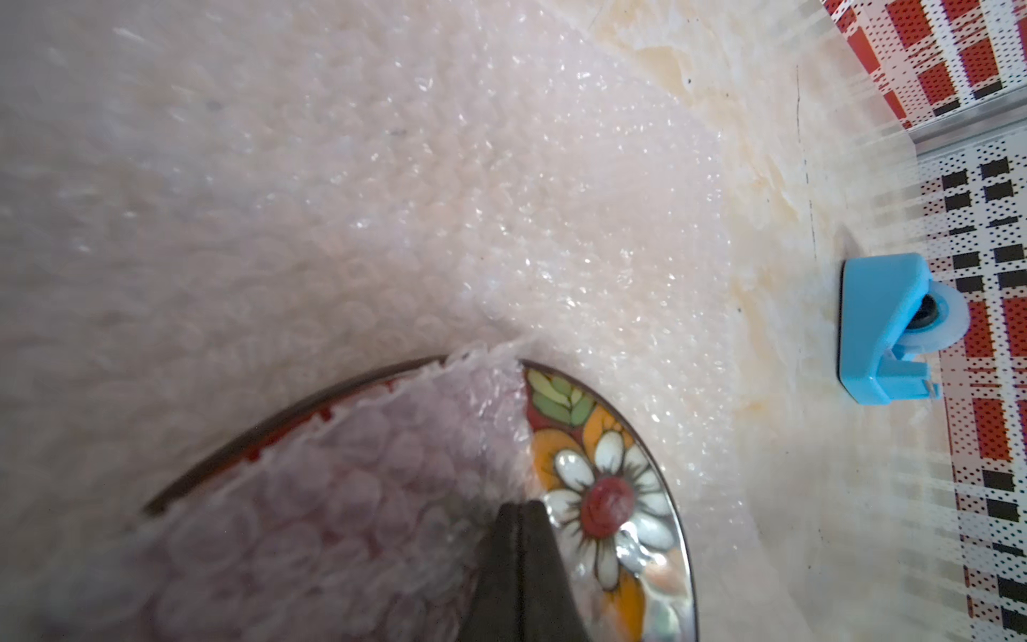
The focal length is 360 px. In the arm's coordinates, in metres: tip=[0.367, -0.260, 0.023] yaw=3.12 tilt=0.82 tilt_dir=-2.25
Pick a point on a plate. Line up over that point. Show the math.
Plate: at (605, 501)
Spot straight below the gripper: (496, 508)
Gap right in the image: about 0.031 m
Gap up in the image: about 0.000 m
Image right, in the arm's axes = (cos(yaw), sin(yaw)) = (cos(3.12), sin(3.12)) = (-1.000, 0.022)
Image up, in the arm's axes = (-sin(yaw), cos(yaw)) = (-0.022, -1.000)
Move = gap right * image right + gap up * image up = 0.031 * (-1.000, 0.022) + 0.000 * (-0.022, -1.000) = (-0.031, 0.001) m
Goal = tip + move = (0.367, -0.260) + (-0.031, 0.001) = (0.336, -0.259) m
Distance to move = sqrt((-0.031)^2 + 0.001^2) = 0.031 m
Lined up before the move (within 0.02 m)? 0.031 >= 0.02, so no
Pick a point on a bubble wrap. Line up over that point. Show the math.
Bubble wrap: at (388, 195)
Spot straight below the gripper: (496, 508)
Gap right in the image: about -0.035 m
Gap up in the image: about 0.080 m
Image right, in the arm's axes = (cos(yaw), sin(yaw)) = (cos(3.12), sin(3.12)) = (-1.000, 0.022)
Image up, in the arm's axes = (-sin(yaw), cos(yaw)) = (-0.022, -1.000)
Move = gap right * image right + gap up * image up = -0.035 * (-1.000, 0.022) + 0.080 * (-0.022, -1.000) = (0.033, -0.081) m
Goal = tip + move = (0.367, -0.260) + (0.033, -0.081) = (0.400, -0.341) m
Distance to move = sqrt(0.033^2 + (-0.081)^2) = 0.087 m
Lined up before the move (within 0.02 m)? 0.087 >= 0.02, so no
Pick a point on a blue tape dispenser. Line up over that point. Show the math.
Blue tape dispenser: at (883, 328)
Spot straight below the gripper: (496, 508)
Gap right in the image: about 0.288 m
Gap up in the image: about 0.065 m
Image right, in the arm's axes = (cos(yaw), sin(yaw)) = (cos(3.12), sin(3.12)) = (-1.000, 0.022)
Image up, in the arm's axes = (-sin(yaw), cos(yaw)) = (-0.022, -1.000)
Move = gap right * image right + gap up * image up = 0.288 * (-1.000, 0.022) + 0.065 * (-0.022, -1.000) = (-0.289, -0.059) m
Goal = tip + move = (0.367, -0.260) + (-0.289, -0.059) = (0.078, -0.319) m
Distance to move = sqrt((-0.289)^2 + (-0.059)^2) = 0.295 m
Lined up before the move (within 0.02 m)? 0.295 >= 0.02, so no
